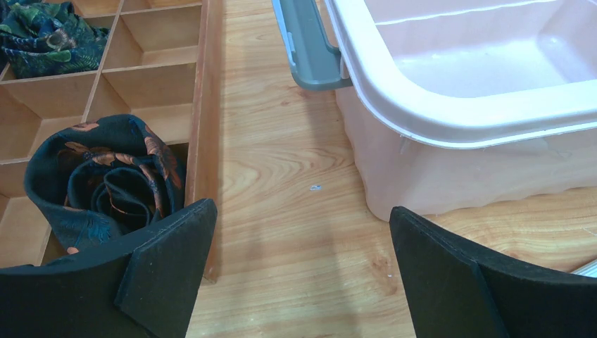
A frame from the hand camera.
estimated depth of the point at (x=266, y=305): 0.199m.
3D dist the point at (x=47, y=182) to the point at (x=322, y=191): 0.177m.
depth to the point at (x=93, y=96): 0.238m.
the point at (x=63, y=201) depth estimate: 0.177m.
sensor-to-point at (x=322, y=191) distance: 0.240m.
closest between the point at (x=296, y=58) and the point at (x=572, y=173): The point at (x=296, y=58).
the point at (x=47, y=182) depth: 0.176m.
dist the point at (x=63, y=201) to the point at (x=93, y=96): 0.102m.
